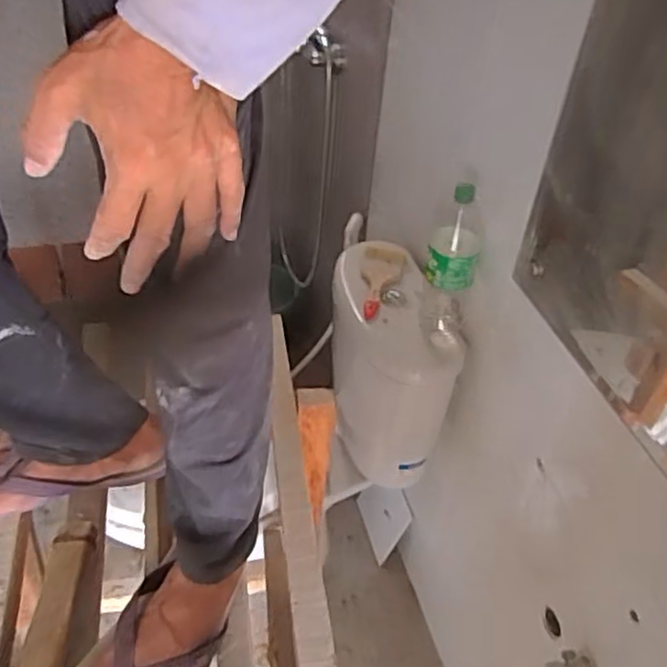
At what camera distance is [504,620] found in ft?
3.72

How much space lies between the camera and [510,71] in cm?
98.7

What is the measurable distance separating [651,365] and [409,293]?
411mm

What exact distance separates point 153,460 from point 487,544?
0.68m

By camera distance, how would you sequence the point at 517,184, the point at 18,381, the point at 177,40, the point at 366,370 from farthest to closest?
the point at 366,370 → the point at 517,184 → the point at 18,381 → the point at 177,40

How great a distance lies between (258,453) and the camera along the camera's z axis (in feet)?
1.92

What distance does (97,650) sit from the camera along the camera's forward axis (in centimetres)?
60.7

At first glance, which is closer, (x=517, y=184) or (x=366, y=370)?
(x=517, y=184)

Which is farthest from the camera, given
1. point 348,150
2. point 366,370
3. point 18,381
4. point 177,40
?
point 348,150

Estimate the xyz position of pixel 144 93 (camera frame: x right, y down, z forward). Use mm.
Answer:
(-103, -130, 367)

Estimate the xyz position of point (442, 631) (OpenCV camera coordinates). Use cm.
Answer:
(22.2, 60.9, 137.6)

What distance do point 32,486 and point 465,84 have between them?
83.4 centimetres

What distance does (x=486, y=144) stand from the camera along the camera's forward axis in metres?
1.02

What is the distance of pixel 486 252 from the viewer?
1037mm

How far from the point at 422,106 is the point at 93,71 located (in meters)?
0.91

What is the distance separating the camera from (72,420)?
68.9 centimetres

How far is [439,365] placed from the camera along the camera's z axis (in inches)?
43.82

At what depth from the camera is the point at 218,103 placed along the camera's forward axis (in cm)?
38.8

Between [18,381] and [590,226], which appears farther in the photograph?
[590,226]

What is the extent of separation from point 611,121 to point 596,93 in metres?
0.04

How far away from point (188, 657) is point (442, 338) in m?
0.66

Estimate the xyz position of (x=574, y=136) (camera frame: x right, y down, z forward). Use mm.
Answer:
(277, -226, 773)
